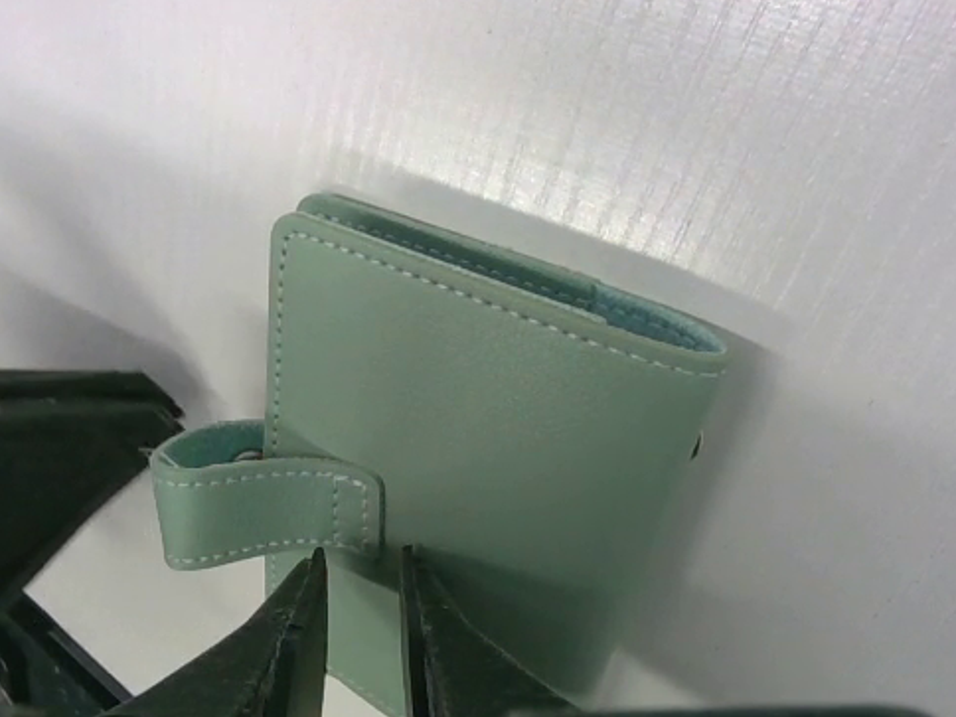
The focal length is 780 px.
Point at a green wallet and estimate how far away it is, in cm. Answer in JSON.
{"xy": [484, 407], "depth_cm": 12.2}
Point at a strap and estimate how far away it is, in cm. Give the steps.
Position in the image: (226, 508)
Endpoints: (157, 499), (379, 483)
Apparent size = sqrt((379 - 157)^2 + (499 - 483)^2) = 223 px
Physical size: about 4.2 cm
Depth = focal length * physical size / apparent size = 780 * 4.2 / 223 = 14.7 cm
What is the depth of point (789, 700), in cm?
12.6
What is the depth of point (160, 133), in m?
0.161
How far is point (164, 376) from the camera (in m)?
0.193
